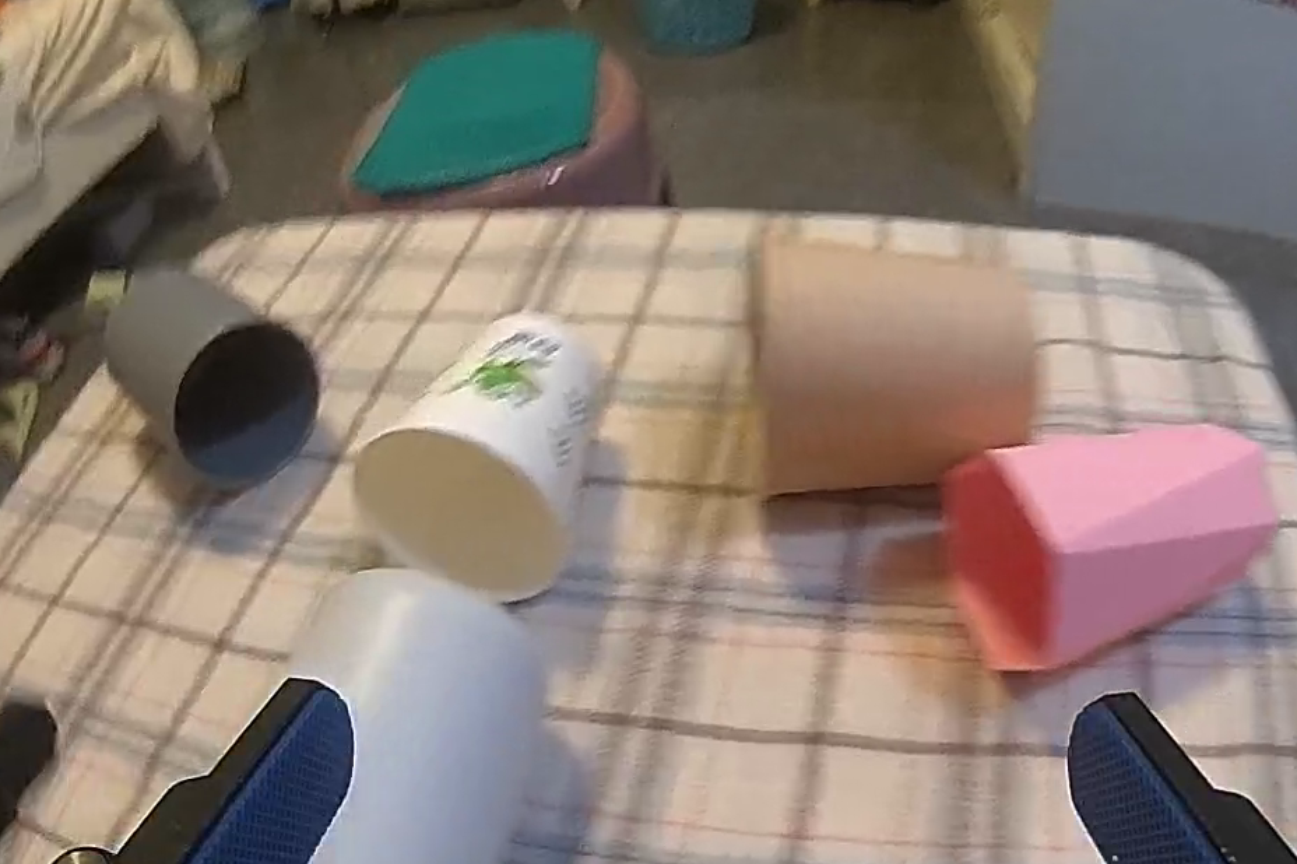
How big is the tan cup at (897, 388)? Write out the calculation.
Physical size ≈ 7.6 cm
Edge pixels: (891, 249), (902, 488)
Size in the image = √((902 - 891)² + (488 - 249)²) = 239 px
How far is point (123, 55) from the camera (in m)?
1.21
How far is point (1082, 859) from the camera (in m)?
0.20
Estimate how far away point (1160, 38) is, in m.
1.10
